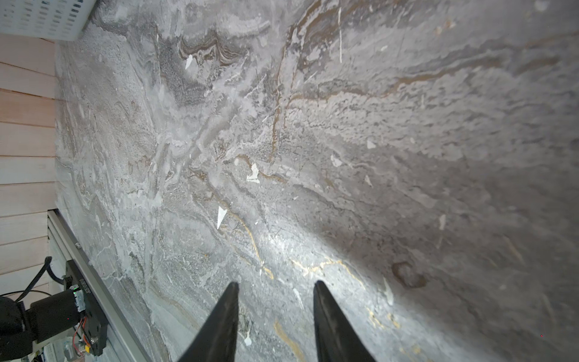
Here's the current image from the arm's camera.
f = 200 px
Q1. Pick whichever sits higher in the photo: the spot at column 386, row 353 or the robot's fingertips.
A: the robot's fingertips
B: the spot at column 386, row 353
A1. A

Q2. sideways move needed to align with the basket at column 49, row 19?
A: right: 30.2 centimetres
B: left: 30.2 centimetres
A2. B

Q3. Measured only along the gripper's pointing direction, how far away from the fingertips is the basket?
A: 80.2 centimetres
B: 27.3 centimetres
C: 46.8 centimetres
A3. B

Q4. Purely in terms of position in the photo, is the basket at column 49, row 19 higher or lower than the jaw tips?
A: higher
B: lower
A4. A

